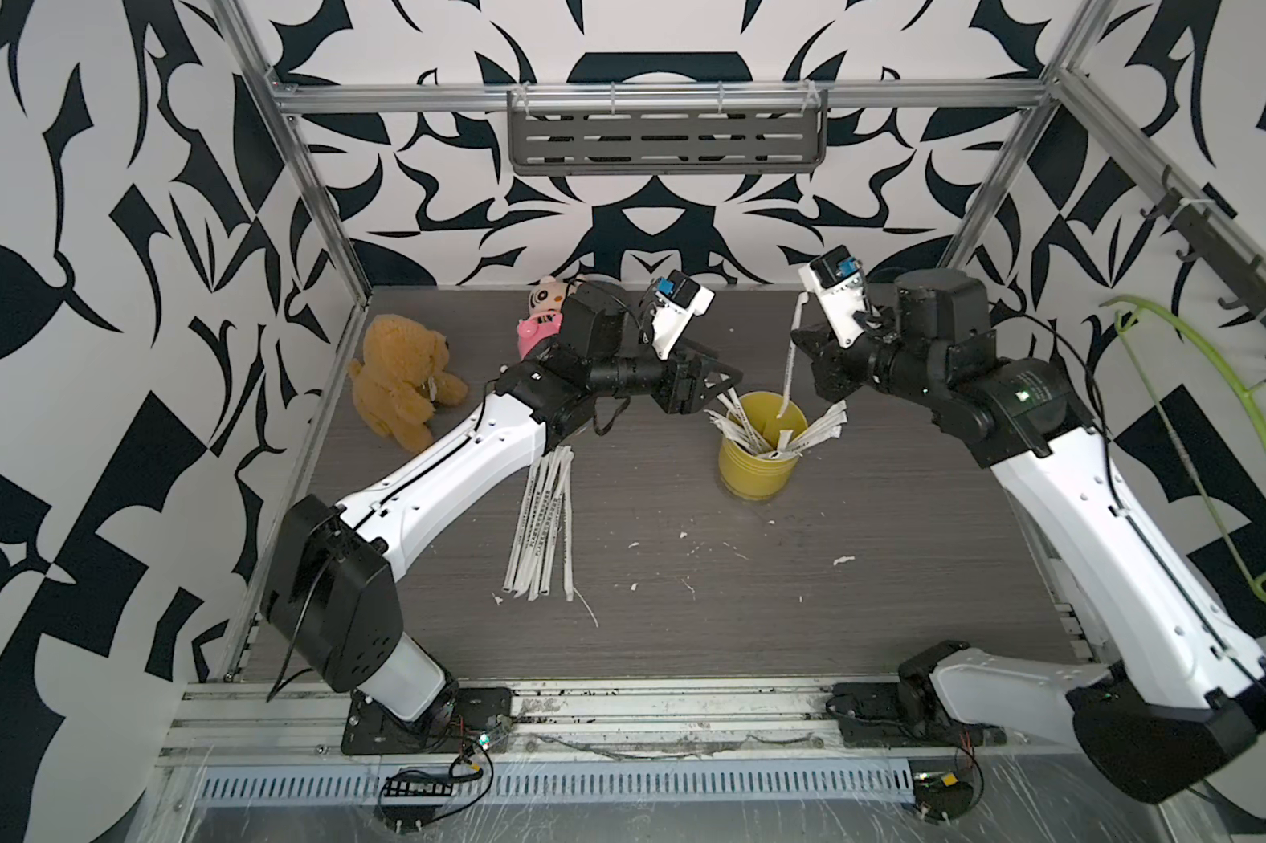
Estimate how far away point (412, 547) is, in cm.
46.5
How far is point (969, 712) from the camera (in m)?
0.616
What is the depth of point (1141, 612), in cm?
40.2
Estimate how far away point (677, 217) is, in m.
1.149
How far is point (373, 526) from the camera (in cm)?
45.0
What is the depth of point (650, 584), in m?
0.870
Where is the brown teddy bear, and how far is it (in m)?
(400, 376), 0.885 m
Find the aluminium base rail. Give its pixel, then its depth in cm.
(683, 718), 77.1 cm
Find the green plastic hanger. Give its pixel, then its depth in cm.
(1123, 319), 80.2 cm
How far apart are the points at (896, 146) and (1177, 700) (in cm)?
87.1
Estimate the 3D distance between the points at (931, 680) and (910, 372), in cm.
35.9
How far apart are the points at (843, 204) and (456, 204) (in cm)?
71.8
